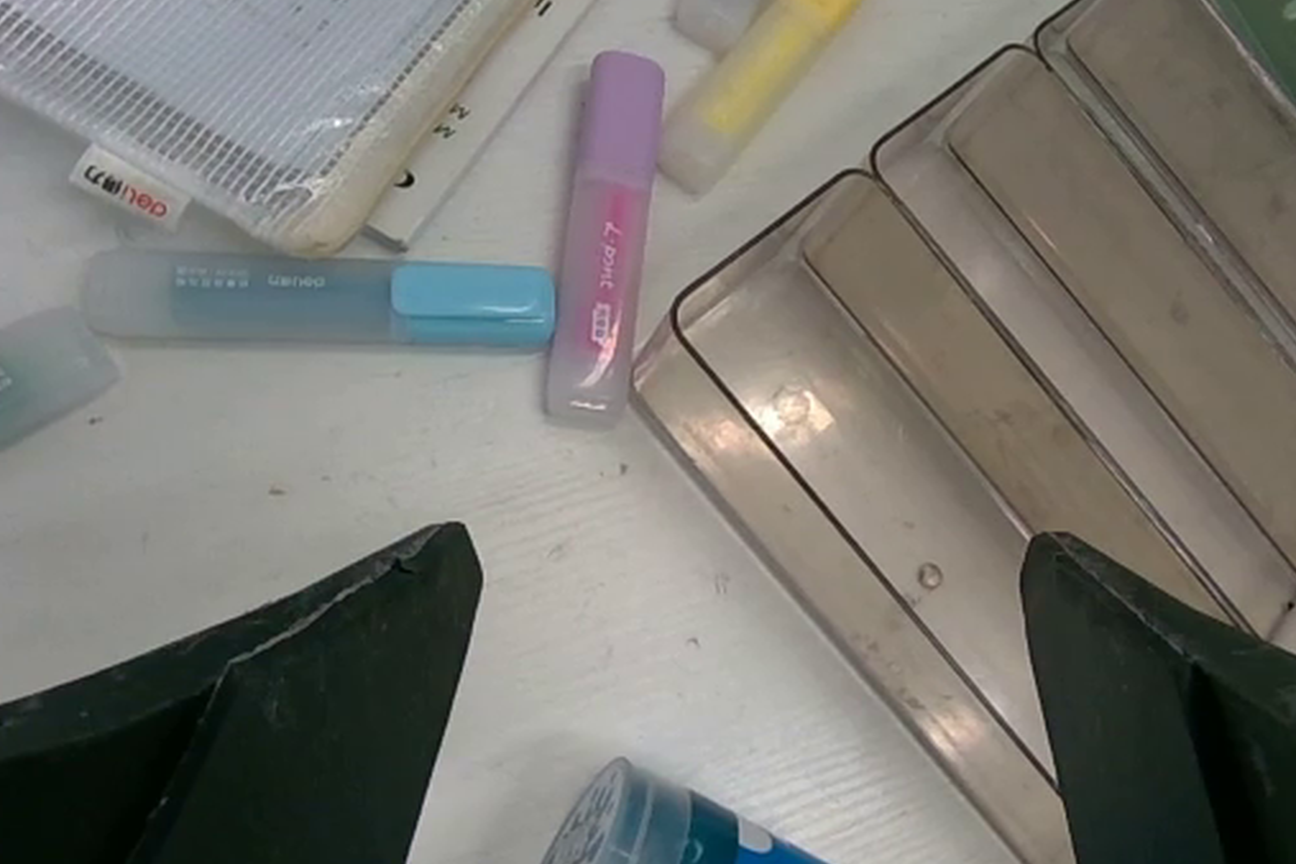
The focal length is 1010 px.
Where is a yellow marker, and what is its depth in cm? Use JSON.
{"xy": [729, 108], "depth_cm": 33.0}
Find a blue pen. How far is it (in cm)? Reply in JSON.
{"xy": [144, 295], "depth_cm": 26.6}
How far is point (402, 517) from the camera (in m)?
0.278
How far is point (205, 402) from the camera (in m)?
0.267
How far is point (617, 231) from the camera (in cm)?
30.2
